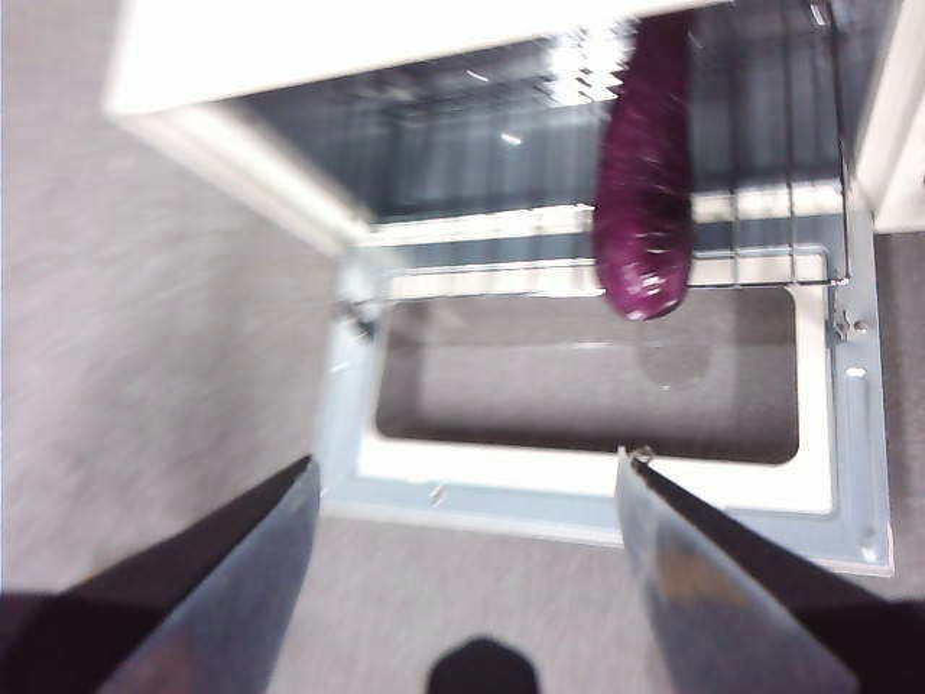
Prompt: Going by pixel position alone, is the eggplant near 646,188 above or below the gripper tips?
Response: above

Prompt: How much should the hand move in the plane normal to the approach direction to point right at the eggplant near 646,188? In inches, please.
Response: 2.7in right; 1.4in up

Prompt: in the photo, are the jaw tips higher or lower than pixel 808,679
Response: higher

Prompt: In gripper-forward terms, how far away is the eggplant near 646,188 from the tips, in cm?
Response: 14.9cm

